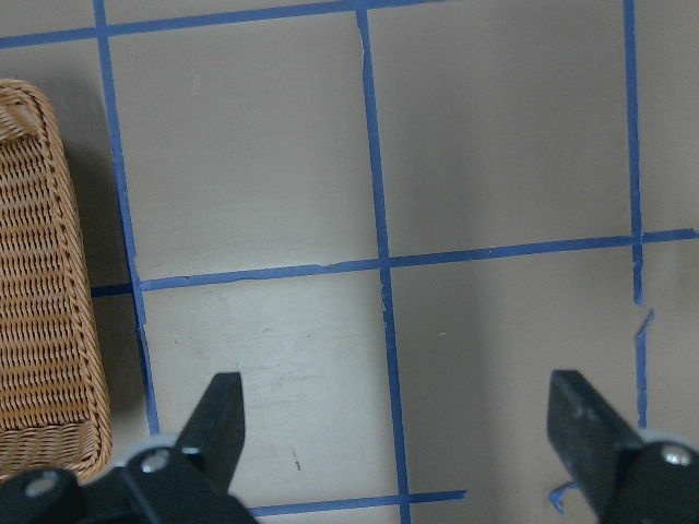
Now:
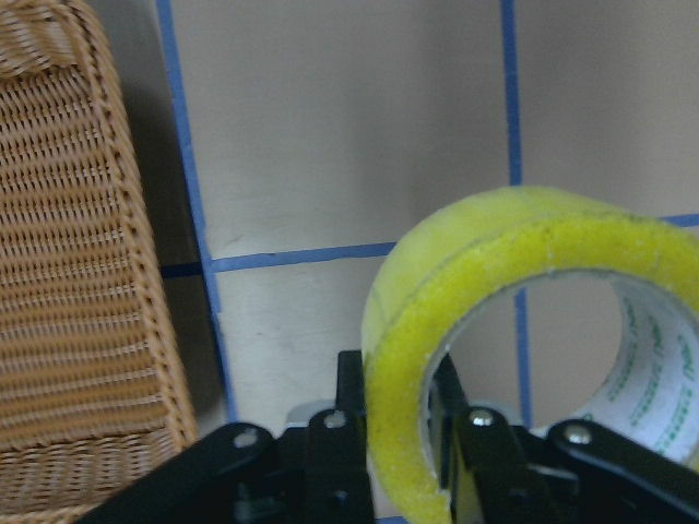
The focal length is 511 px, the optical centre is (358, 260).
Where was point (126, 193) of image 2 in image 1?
[63, 227]
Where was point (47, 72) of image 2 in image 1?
[21, 139]
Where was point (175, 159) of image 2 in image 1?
[113, 203]
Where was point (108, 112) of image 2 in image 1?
[53, 168]
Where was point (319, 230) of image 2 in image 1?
[223, 259]
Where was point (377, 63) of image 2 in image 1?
[267, 131]
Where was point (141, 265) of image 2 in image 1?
[72, 281]
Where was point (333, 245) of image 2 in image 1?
[235, 270]
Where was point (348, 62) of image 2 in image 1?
[245, 130]
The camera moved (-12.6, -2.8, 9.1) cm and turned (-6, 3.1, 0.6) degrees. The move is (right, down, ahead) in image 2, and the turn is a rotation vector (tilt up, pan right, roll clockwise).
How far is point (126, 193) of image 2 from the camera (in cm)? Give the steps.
In image 1: (63, 227)
Lens distortion: small
Corrected for the turn = (63, 227) rotated by (6, -3.1, -0.6) degrees = (20, 174)
Disparity in x = 20 - 126 = -106 px
Pixels from centre = 20 - 358 = -338 px
Depth = (focal length * move right - pixels from centre * move ahead) / disparity = (511 * (-12.6) - (-338) * 9.1) / (-106) = (-6438.6 - (-3075.8)) / (-106) = -3362.8 / (-106) = 31.7 cm
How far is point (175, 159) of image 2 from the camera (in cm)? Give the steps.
In image 1: (113, 203)
Lens distortion: small
Corrected for the turn = (113, 203) rotated by (6, -3.1, -0.6) degrees = (72, 148)
Disparity in x = 72 - 175 = -103 px
Pixels from centre = 72 - 358 = -286 px
Depth = (focal length * move right - pixels from centre * move ahead) / disparity = (511 * (-12.6) - (-286) * 9.1) / (-103) = (-6438.6 - (-2602.6)) / (-103) = -3836 / (-103) = 37.2 cm
